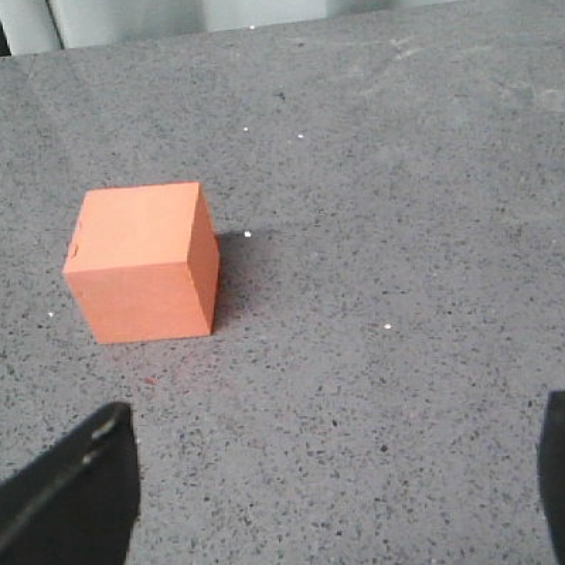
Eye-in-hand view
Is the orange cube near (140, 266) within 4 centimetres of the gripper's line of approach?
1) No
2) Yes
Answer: 1
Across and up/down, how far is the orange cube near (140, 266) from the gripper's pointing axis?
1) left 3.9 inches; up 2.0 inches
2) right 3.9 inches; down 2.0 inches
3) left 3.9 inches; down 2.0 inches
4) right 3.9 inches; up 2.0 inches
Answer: 3
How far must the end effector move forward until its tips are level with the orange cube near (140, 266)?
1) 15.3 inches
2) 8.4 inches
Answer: 2
